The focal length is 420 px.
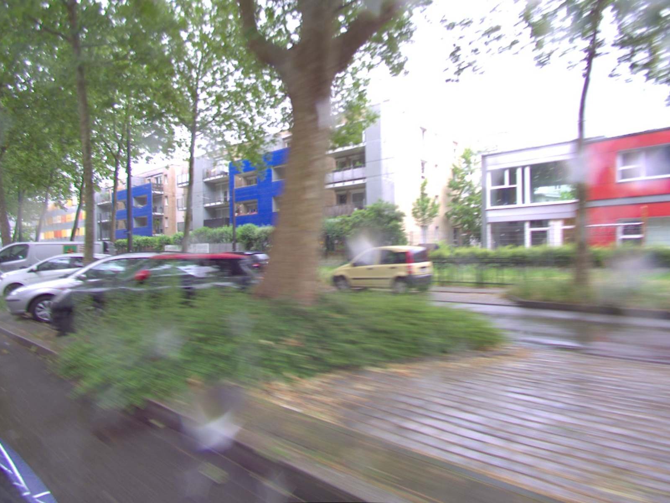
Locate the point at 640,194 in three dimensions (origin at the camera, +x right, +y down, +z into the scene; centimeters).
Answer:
(1560, -283, 2121)

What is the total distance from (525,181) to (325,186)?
16296mm

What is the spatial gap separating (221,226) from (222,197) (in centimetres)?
898

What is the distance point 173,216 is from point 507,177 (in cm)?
4227

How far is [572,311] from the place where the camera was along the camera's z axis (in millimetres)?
9736

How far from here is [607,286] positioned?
9.27 m

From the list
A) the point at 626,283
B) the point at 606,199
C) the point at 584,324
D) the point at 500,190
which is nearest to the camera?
the point at 626,283

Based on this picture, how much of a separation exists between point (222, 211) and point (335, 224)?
20.6 m

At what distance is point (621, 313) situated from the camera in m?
9.04

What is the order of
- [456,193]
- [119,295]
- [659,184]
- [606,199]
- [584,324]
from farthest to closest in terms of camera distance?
[456,193]
[606,199]
[659,184]
[584,324]
[119,295]

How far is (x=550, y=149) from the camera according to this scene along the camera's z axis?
25966 millimetres

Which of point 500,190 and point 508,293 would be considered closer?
point 508,293

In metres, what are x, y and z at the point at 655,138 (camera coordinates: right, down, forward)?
(16.08, -5.47, 20.79)

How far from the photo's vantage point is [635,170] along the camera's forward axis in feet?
70.4

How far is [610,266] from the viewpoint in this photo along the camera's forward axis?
31.7 feet

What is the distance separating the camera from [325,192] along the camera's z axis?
3657cm

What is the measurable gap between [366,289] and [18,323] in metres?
6.32

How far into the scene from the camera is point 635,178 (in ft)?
70.1

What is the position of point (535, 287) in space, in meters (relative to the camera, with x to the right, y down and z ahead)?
(5.00, 0.87, 10.41)

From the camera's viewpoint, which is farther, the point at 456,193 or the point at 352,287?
the point at 456,193

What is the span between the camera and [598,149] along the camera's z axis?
22529 mm

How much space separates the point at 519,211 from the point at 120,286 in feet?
85.5

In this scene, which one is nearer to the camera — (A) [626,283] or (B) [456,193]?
(A) [626,283]
